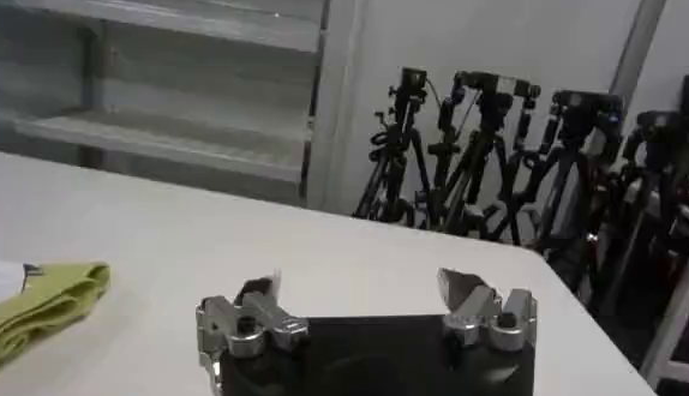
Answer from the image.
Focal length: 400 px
the shirt at [31, 307] camera distance (mm) = 326
the point at [643, 220] or the point at [687, 24] in front = point at [643, 220]
camera proximity the point at [219, 111] vs the point at [172, 370] = point at [172, 370]
farther of the point at [610, 113] and the tripods at [487, 123] = tripods at [487, 123]
direct distance the tripods at [487, 123]–the point at [610, 113] (mm) = 323
the point at [465, 190] distance from the shirt at [31, 307] (mm) = 1148
the point at [581, 127] depth (mm) = 1176
the point at [465, 190] distance from viewpoint (mm) = 1271
